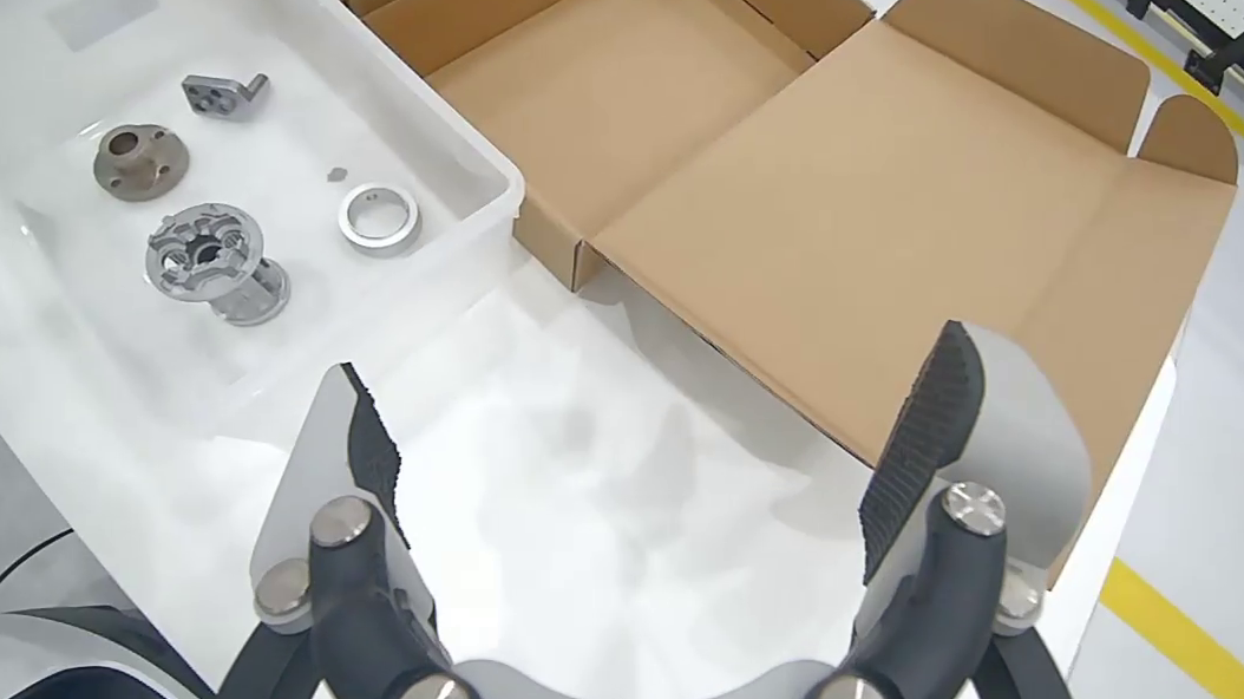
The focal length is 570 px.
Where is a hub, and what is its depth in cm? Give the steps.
Position in the image: (209, 259)
Endpoints: (203, 302), (243, 210)
Size in the image = √((243 − 203)² + (302 − 210)²) = 100 px
True size ≈ 5.2 cm
Depth = focal length × true size / size in the image = 570 × 5.2 / 100 = 29.6 cm
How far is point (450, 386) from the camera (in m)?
0.34
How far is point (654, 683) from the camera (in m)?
0.30
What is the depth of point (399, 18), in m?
0.38
